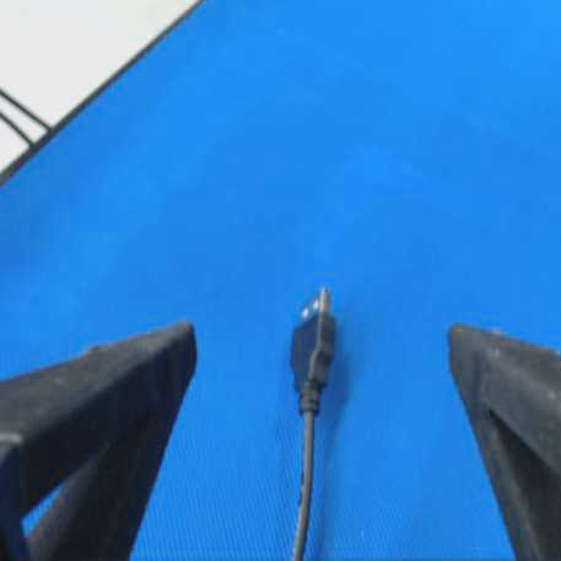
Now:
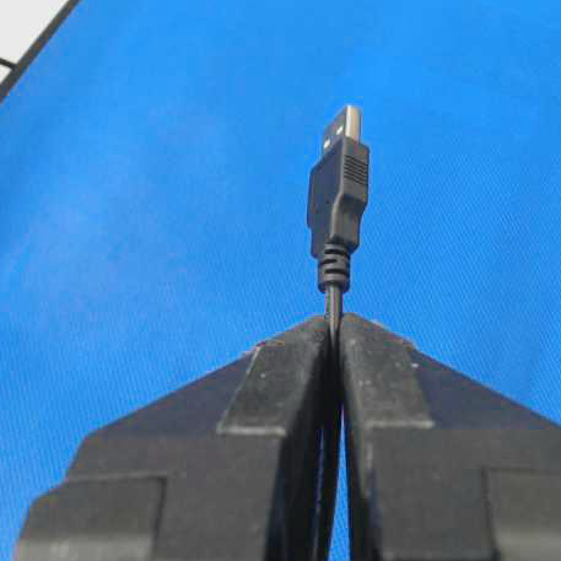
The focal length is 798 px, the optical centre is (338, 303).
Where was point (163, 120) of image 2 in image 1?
[181, 184]
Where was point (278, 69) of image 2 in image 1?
[286, 154]
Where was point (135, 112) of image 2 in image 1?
[157, 174]
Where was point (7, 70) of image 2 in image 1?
[43, 130]
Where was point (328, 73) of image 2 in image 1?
[330, 162]
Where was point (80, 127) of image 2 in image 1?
[106, 180]
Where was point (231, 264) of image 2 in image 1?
[231, 307]
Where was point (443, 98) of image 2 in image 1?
[429, 193]
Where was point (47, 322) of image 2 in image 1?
[58, 338]
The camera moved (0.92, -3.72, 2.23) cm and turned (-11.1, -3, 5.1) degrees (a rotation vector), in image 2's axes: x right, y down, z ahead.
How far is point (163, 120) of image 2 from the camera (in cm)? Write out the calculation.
In image 1: (181, 184)
Lens distortion: small
Corrected for the turn = (181, 184) rotated by (11.1, 3, -5.1) degrees = (200, 35)
Disparity in y = 35 - 120 = -85 px
Pixels from centre = 35 - 303 = -268 px
Depth = (focal length × move down - pixels from centre × move ahead) / disparity = (798 × (-3.72) - (-268) × 2.23) / (-85) = (-2968.56 - (-597.64)) / (-85) = -2370.92 / (-85) = 27.9 cm
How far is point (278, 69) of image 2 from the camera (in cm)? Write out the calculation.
In image 1: (286, 154)
Lens distortion: small
Corrected for the turn = (286, 154) rotated by (11.1, 3, -5.1) degrees = (305, -10)
Disparity in y = -10 - 69 = -79 px
Pixels from centre = -10 - 303 = -313 px
Depth = (focal length × move down - pixels from centre × move ahead) / disparity = (798 × (-3.72) - (-313) × 2.23) / (-79) = (-2968.56 - (-697.99)) / (-79) = -2270.57 / (-79) = 28.7 cm
